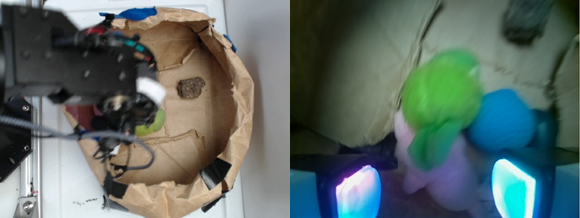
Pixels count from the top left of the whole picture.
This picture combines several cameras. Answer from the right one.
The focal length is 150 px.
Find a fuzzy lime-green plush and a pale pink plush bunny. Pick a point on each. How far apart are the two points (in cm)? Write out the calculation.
Fuzzy lime-green plush: at (442, 98), depth: about 6.6 cm
Pale pink plush bunny: at (443, 179), depth: about 8.5 cm
Gap across the image: about 4.5 cm
Depth gap = 8.5 - 6.6 = 1.9 cm
Total distance = sqrt(gap across the image^2 + depth gap^2) = sqrt(4.5^2 + 1.9^2) = 4.9 cm
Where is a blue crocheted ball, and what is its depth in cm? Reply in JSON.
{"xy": [502, 120], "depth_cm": 8.2}
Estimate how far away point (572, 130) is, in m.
0.11
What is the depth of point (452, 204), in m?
0.09
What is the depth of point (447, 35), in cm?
11.8
